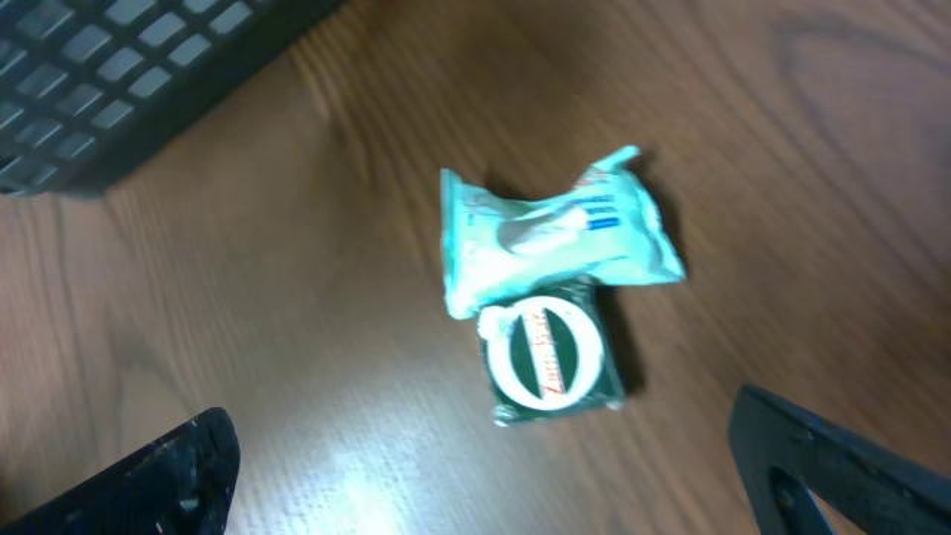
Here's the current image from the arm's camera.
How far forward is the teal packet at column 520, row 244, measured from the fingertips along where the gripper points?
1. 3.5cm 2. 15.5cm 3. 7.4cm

2. 15.5cm

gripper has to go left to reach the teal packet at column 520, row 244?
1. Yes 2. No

2. No

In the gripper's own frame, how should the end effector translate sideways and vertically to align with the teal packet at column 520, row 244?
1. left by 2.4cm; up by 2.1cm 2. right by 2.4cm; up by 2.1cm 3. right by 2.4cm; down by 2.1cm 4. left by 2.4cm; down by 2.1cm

3. right by 2.4cm; down by 2.1cm

